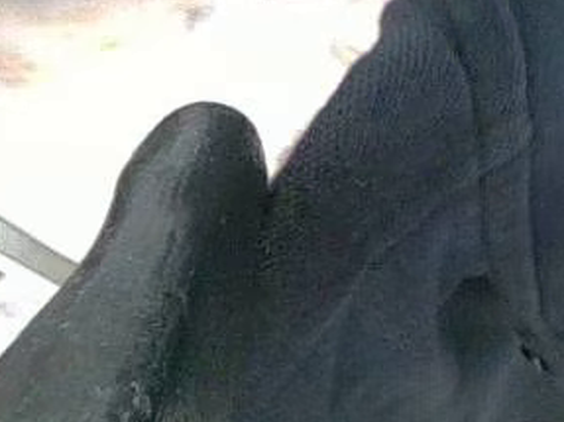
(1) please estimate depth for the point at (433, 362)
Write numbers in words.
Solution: five inches
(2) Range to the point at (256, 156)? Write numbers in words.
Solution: four inches
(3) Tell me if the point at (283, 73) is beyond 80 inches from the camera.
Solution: nope
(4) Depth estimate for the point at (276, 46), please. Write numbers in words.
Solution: forty-one inches
